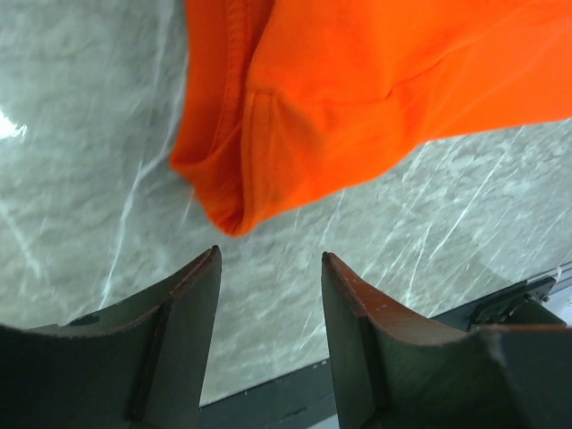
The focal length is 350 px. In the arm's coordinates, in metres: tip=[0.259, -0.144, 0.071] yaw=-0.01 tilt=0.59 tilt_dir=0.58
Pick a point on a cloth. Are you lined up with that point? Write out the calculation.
Cloth: at (313, 94)
Where the gripper would land: (233, 211)
Offset right in the picture ≈ 0.039 m
Offset up in the picture ≈ 0.056 m
Picture right, in the arm's axes = (cos(yaw), sin(yaw)) = (cos(-0.01), sin(-0.01)) = (1.000, -0.010)
Picture up, in the arm's axes = (-sin(yaw), cos(yaw)) = (0.010, 1.000)
Move = offset right * picture right + offset up * picture up = 0.039 * (1.000, -0.010) + 0.056 * (0.010, 1.000) = (0.040, 0.056) m
New position = tip + move = (0.259, -0.144) + (0.040, 0.056) = (0.299, -0.088) m
Distance to move = sqrt(0.040^2 + 0.056^2) = 0.069 m
Lined up (within 0.02 m)? 0.069 >= 0.02, so no
